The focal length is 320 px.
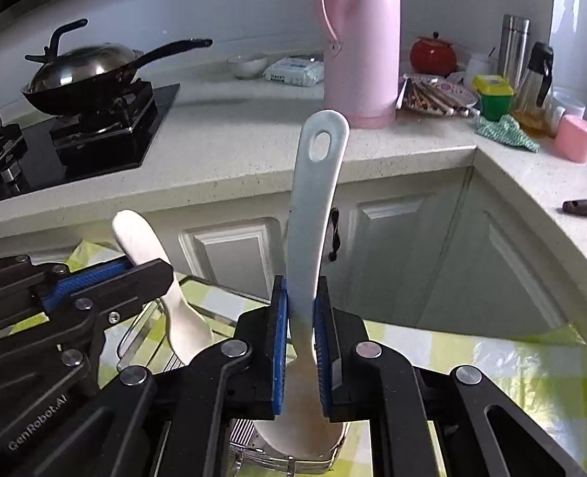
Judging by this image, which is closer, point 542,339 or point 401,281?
point 542,339

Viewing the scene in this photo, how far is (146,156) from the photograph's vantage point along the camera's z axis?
0.500 m

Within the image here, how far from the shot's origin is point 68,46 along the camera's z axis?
2.256ft

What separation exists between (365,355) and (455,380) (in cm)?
2.5

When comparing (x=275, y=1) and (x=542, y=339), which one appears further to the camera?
(x=275, y=1)

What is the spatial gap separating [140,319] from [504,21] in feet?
2.781

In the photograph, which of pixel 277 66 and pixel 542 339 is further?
pixel 277 66

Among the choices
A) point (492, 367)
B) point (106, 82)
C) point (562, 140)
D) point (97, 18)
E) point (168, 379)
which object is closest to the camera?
point (168, 379)

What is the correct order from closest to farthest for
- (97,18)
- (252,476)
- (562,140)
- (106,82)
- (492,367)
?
(252,476) < (492,367) < (562,140) < (106,82) < (97,18)

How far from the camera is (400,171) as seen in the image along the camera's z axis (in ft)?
1.544

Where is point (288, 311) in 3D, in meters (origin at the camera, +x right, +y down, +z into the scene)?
(-0.002, 0.027, 0.116)

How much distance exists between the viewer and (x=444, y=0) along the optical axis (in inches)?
26.78

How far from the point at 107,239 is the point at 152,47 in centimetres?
63.7

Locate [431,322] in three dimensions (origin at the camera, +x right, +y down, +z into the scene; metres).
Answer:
(0.370, 0.234, 0.796)

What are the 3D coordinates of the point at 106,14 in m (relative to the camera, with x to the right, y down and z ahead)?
(-0.561, -0.639, 0.656)

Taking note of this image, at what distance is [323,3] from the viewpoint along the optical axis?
14.23 inches

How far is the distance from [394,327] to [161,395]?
333 mm

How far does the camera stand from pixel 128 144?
0.530 metres

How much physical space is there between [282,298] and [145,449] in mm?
67

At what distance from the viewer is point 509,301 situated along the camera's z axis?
468 millimetres

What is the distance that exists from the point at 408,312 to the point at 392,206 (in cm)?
38.9

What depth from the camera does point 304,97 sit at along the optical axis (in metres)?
0.638

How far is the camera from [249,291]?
65.4 centimetres
